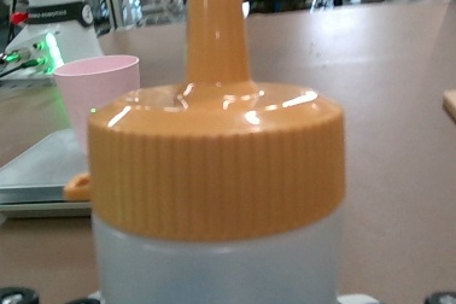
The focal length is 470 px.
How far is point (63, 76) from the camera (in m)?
0.397
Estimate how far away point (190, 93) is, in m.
0.093
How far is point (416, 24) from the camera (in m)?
1.154
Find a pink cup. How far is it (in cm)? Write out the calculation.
Location: (91, 83)
Opposite edges: (66, 111), (139, 85)
Size in pixels = √((139 − 66)² + (111 − 85)²) = 77 px
True size ≈ 6.7 cm
Distance from the camera = focal length × true size / size in pixels = 470 × 6.7 / 77 = 40.9 cm
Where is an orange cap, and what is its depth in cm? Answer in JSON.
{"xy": [216, 157], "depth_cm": 7.8}
